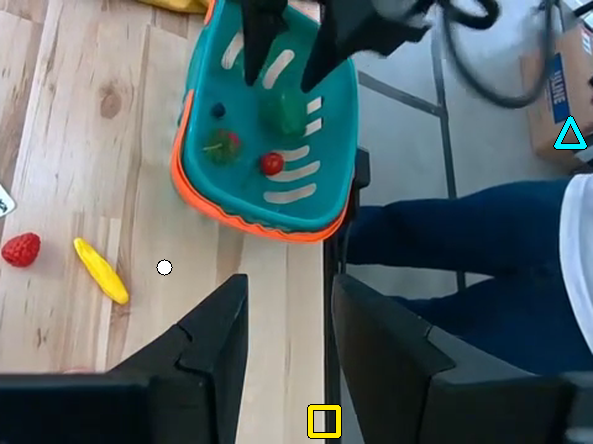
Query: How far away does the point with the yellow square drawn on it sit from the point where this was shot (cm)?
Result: Estimated at 42.8 cm.
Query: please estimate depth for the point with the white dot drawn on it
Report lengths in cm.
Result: It's 36.1 cm away.
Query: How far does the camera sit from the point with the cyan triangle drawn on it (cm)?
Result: Somewhere near 268.9 cm.
